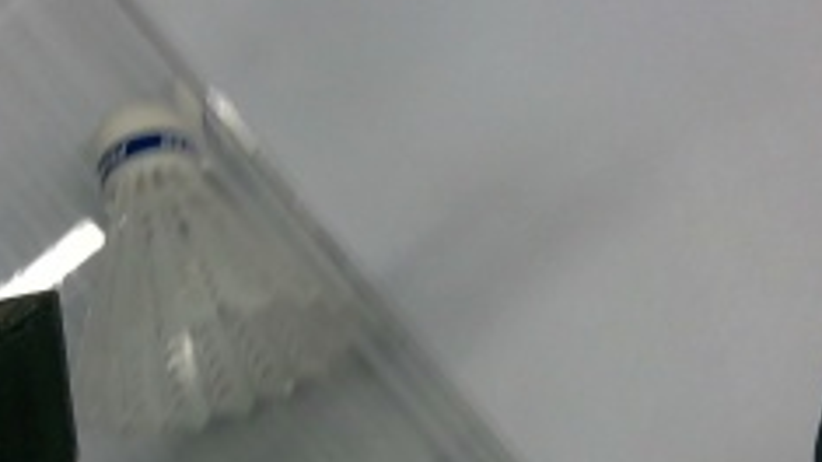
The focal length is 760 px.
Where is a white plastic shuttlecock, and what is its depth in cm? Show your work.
Location: (218, 320)
Endpoints: (103, 266), (326, 284)
Size in the image = sqrt((326 - 103)^2 + (284 - 266)^2) = 224 px
True size: about 6.1 cm
Distance = focal length * true size / size in the image = 760 * 6.1 / 224 = 20.7 cm
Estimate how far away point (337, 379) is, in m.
0.205
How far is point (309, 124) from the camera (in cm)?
21.4
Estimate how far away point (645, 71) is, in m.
0.221
